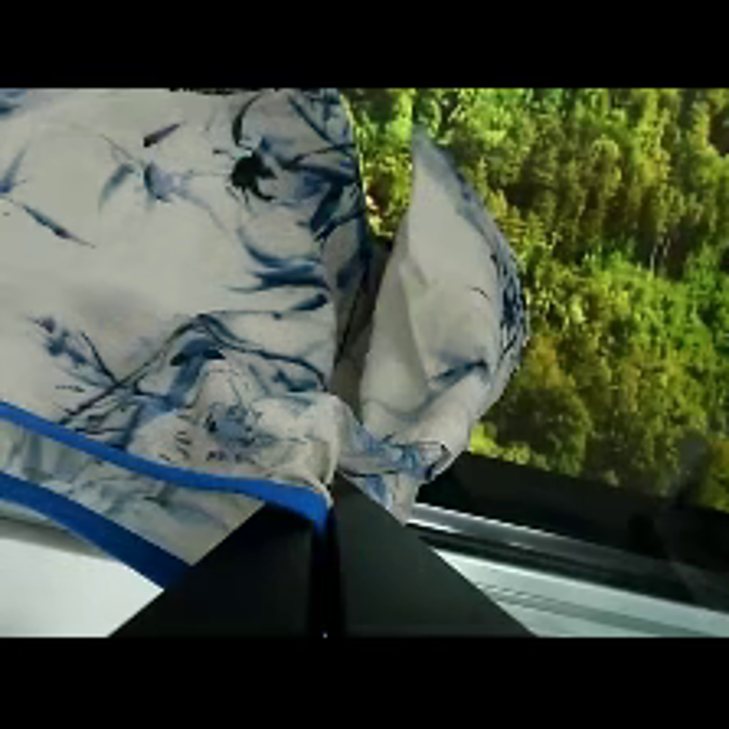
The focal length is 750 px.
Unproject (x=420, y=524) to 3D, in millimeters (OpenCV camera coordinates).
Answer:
(31, 90, 421)

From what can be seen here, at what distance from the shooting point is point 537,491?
419 mm

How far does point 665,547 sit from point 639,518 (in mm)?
24

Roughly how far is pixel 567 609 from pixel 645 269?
195mm

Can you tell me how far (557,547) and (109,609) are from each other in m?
0.260

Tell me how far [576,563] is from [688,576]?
0.203 ft

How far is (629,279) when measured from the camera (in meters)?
0.398

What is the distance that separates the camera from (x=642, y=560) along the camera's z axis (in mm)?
427

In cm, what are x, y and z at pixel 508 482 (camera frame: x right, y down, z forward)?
(7.9, 6.5, 41.7)

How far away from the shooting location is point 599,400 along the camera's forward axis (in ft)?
1.341

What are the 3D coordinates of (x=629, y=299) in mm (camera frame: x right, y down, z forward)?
(136, -33, 400)

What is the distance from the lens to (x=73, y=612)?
424mm

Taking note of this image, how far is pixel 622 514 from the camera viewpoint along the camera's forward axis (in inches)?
16.62

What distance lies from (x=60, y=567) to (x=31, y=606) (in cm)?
3.2

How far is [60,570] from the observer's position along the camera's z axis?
0.420m

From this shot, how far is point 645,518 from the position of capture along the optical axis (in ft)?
1.386

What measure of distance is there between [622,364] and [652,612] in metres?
0.147

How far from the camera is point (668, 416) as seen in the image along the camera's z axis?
0.411 metres
